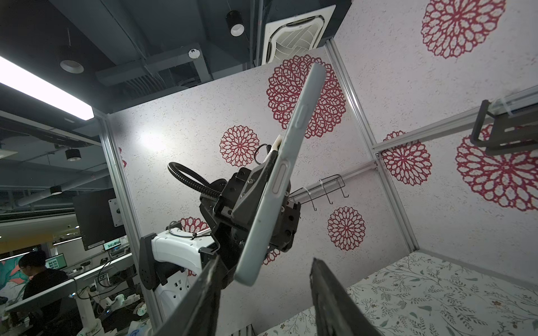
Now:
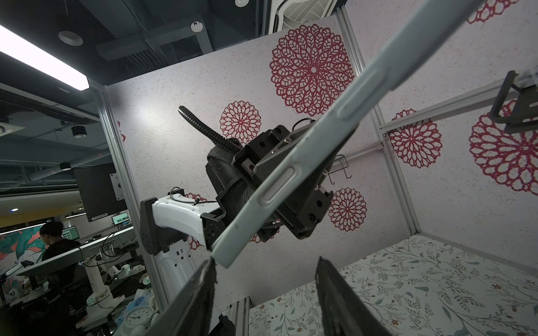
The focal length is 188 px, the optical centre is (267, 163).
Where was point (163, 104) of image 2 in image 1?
[165, 130]
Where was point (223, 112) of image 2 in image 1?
[222, 136]
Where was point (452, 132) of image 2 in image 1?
[440, 153]
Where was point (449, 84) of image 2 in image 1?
[432, 109]
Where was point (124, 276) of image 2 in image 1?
[117, 307]
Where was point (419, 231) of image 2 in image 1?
[418, 248]
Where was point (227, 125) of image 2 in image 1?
[226, 149]
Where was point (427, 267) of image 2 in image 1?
[428, 285]
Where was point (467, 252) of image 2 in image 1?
[465, 268]
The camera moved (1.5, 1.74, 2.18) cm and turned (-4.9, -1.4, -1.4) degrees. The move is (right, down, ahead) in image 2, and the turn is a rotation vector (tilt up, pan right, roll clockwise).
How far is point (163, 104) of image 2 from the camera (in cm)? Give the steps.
Same point in image 1: (165, 130)
Lens distortion: small
With the camera's turn undone = (165, 130) rotated by (4.9, 1.4, 1.4) degrees = (170, 111)
Parallax in x = 170 - 163 = 7 px, too small to triangulate
Estimated depth ≈ 75.0 cm
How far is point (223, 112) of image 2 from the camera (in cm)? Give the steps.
Same point in image 1: (222, 136)
Lens distortion: small
With the camera's turn undone = (222, 136) rotated by (4.9, 1.4, 1.4) degrees = (227, 118)
Parallax in y = 118 - 112 = 6 px, too small to triangulate
Estimated depth ≈ 76.9 cm
